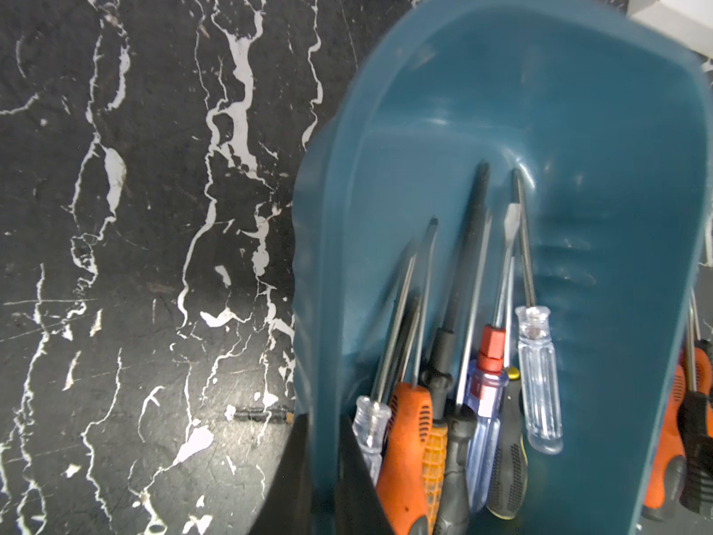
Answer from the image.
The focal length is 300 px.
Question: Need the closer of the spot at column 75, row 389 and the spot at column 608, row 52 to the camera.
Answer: the spot at column 608, row 52

